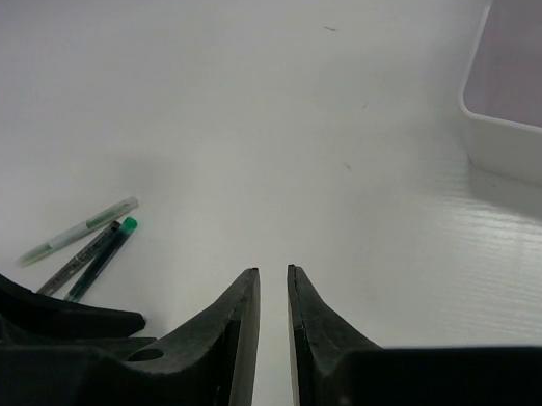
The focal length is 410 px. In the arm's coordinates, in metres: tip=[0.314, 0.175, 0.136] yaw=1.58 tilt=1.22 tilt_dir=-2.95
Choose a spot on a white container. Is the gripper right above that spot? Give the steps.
White container: pixel (540, 84)
Going straight down, the gripper lands at: (361, 305)
Offset right in the picture ≈ 0.106 m
Offset up in the picture ≈ 0.095 m
Picture right, in the arm's axes = (cos(yaw), sin(yaw)) = (cos(1.58), sin(1.58)) = (-0.009, 1.000)
Picture up, in the arm's axes = (-sin(yaw), cos(yaw)) = (-1.000, -0.009)
Move = offset right × picture right + offset up × picture up = 0.106 × (-0.009, 1.000) + 0.095 × (-1.000, -0.009) = (-0.096, 0.105) m
Target = tip + move = (0.314, 0.175) + (-0.096, 0.105) = (0.218, 0.280) m
Distance to move = √((-0.096)² + 0.105²) = 0.142 m
Lined up (within 0.02 m)? 0.142 ≥ 0.02, so no
